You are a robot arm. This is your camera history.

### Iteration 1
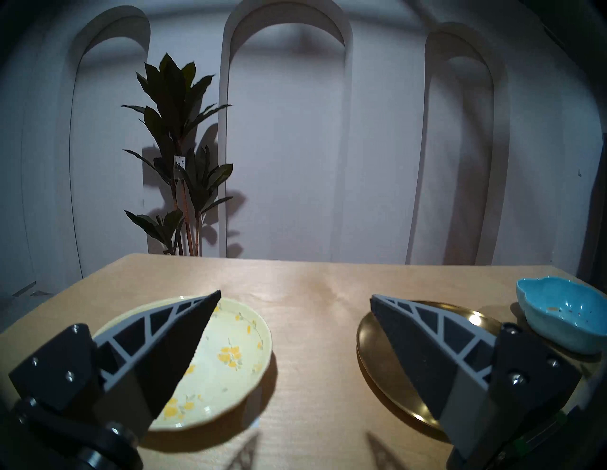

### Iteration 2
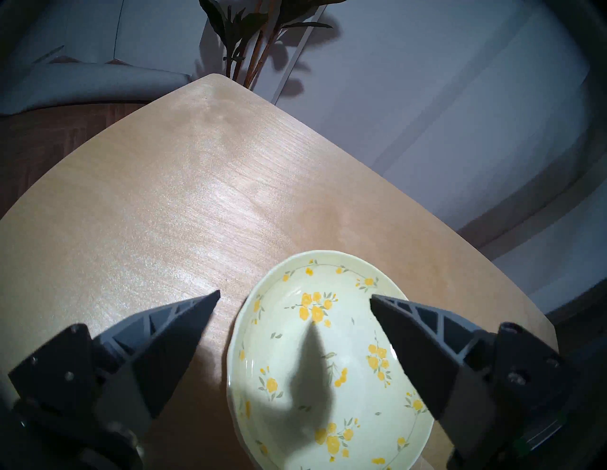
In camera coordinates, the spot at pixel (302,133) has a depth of 0.35 metres.
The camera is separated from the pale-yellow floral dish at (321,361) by 0.17 metres.
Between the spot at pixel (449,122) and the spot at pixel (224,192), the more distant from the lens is the spot at pixel (449,122).
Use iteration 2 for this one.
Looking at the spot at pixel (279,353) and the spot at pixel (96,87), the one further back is the spot at pixel (96,87).
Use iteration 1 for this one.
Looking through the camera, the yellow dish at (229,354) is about 0.23 metres away.
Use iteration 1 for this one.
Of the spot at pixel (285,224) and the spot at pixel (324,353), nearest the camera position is the spot at pixel (324,353).
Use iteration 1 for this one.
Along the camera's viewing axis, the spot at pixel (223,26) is 1.18 metres out.
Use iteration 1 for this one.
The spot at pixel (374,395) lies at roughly 0.20 metres from the camera.
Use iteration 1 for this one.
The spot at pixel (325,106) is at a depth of 1.52 metres.
